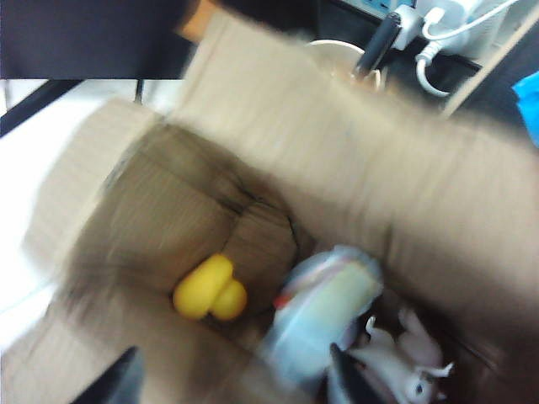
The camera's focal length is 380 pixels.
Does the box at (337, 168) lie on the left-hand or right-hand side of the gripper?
My answer: right.
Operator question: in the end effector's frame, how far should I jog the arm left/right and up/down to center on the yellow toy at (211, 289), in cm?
Move 3.3 cm left and 9.3 cm down.
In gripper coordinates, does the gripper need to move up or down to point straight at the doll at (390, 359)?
The gripper should go down.
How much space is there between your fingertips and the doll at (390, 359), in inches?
5.2 in in a straight line.
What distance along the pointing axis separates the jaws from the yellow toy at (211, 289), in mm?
114 mm or so.
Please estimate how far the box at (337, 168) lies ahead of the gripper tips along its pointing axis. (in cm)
8.0 cm or so.
